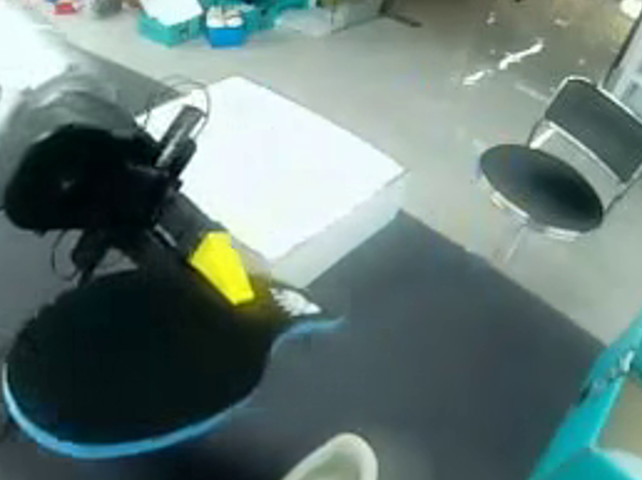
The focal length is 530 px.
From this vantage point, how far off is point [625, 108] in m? Approx. 1.26 meters
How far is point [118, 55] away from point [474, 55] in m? Approx. 2.27 meters
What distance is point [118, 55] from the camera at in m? Approx. 2.87 meters
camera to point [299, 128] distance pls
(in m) Approx. 0.81 meters
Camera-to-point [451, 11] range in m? Approx. 4.04 meters
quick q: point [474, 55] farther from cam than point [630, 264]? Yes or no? Yes
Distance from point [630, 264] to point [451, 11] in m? Approx. 2.85 meters
